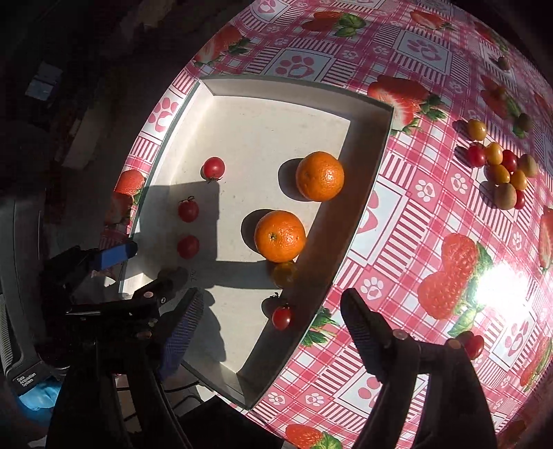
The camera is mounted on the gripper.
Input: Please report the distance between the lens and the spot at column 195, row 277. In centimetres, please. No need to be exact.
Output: 21 cm.
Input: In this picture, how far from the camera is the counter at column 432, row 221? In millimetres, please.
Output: 141 mm.
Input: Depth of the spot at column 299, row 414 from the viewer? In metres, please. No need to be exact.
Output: 0.17 m.
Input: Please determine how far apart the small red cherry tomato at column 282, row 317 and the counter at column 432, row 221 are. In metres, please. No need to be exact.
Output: 0.15 m.
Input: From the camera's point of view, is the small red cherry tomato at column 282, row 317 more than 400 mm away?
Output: No.
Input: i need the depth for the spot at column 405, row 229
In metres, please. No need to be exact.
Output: 0.15 m.
